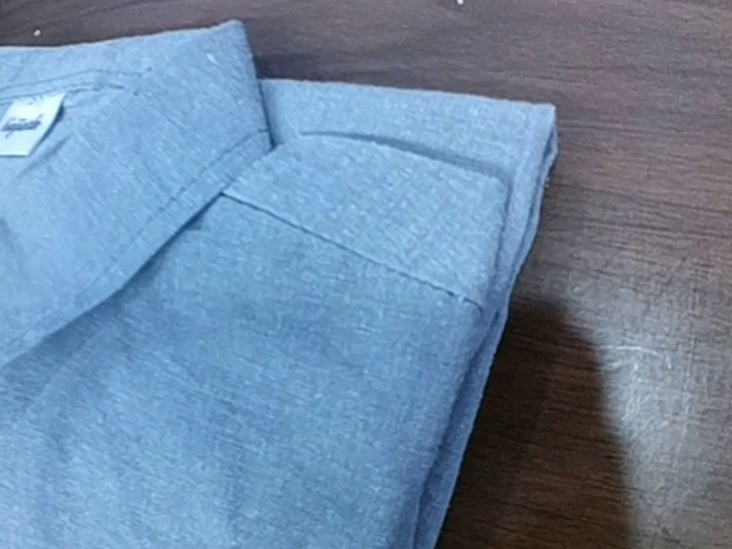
Estimate the distance between the camera and point (42, 138). A rough figure will do. Reply in plain English.
Answer:
Approximately 133 mm.
Let me check the distance from point (42, 138) to point (23, 496). A rough figure will do. Reply in plain English.
Answer:
Close to 99 mm.
Can you estimate how far point (55, 4) is from point (379, 525)? A rough figure will do. Reply in plain English.
Answer:
About 272 mm.
Depth-wise, which is further back, point (544, 512) or point (32, 2)? Reply in plain English.
Answer:
That's point (32, 2).
Depth check: which is nearer the camera, point (55, 4) or point (379, 525)? Reply in plain English.
Answer:
Point (379, 525).
Would point (53, 174) be more than 200 mm from the camera in this shot?
Answer:
nope
Find the depth of point (23, 496). A rough figure will do. Reply in plain English.
Answer:
I'd say 111 mm.
